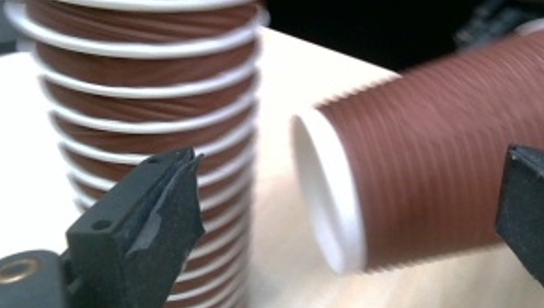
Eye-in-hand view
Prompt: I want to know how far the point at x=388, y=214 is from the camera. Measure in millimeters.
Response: approximately 123 millimeters

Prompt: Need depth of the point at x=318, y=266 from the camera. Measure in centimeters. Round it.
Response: approximately 28 centimeters

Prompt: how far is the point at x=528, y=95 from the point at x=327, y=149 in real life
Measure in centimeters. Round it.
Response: approximately 7 centimeters

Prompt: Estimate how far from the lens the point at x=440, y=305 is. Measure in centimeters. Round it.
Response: approximately 26 centimeters

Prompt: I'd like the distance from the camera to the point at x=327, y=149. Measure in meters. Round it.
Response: approximately 0.13 meters

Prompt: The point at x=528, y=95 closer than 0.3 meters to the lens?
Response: yes

